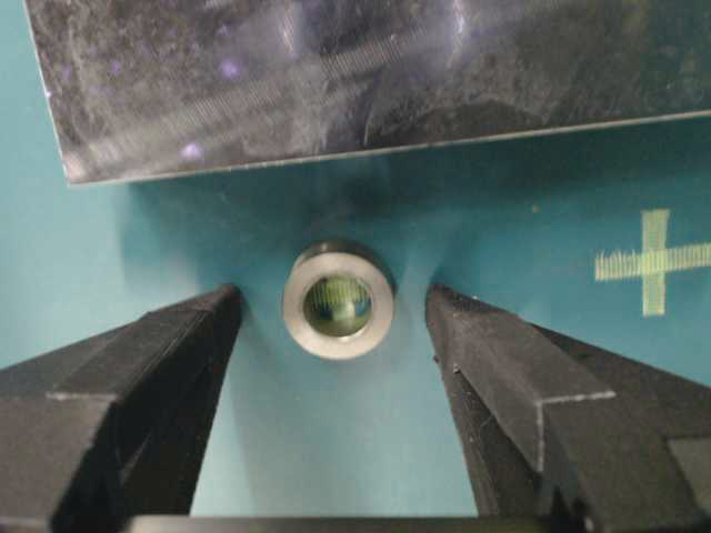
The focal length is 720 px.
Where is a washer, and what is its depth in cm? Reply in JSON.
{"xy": [339, 348], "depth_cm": 16.1}
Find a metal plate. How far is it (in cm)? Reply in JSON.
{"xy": [334, 78], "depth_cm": 12.7}
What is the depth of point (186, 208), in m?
0.161
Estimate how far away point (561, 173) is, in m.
0.157
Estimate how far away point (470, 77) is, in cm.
12.7
